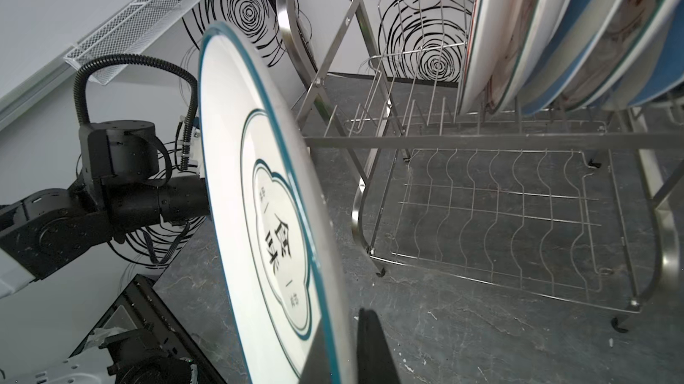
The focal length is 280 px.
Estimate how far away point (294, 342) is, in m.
0.15
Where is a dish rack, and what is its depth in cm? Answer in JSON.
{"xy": [495, 200], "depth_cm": 48.4}
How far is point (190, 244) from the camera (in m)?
0.69
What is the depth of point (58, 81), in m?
0.50
